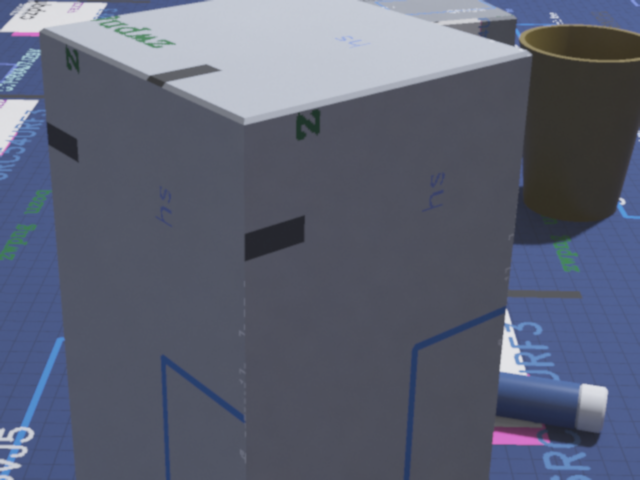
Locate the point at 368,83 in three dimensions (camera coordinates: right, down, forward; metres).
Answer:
(0.008, -0.027, 0.201)

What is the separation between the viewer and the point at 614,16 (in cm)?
107.8

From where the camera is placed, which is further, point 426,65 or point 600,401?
point 600,401

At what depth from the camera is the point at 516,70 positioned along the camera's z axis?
221 millimetres

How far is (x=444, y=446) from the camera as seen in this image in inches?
9.81

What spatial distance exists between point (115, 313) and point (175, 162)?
0.048 meters

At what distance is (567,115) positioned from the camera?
615mm

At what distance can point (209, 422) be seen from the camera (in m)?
0.217

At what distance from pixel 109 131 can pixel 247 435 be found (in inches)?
2.47

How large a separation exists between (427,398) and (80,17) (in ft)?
2.818

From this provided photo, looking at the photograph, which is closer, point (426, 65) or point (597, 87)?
point (426, 65)

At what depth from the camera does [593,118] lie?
613mm

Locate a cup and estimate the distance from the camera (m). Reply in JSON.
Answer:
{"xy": [579, 119], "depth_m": 0.614}

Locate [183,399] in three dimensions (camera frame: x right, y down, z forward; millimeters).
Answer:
(-26, 31, 223)

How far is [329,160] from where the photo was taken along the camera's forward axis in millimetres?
197

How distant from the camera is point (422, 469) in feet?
0.810

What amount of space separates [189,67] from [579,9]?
95.1 centimetres

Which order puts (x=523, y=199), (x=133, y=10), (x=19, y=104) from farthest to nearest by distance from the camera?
(x=133, y=10)
(x=19, y=104)
(x=523, y=199)
